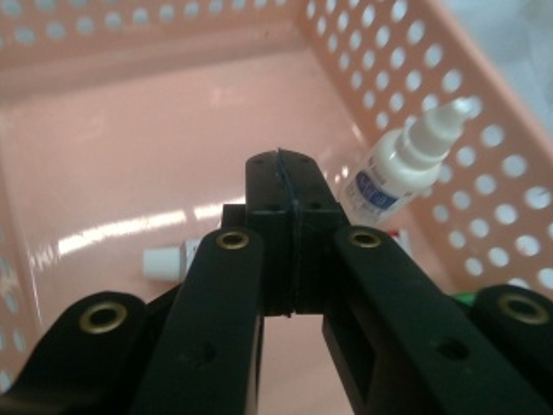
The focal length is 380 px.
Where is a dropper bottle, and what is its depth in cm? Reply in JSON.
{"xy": [400, 170], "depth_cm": 15.9}
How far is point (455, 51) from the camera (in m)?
0.158
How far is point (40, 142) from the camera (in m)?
0.192
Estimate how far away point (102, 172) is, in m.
0.192
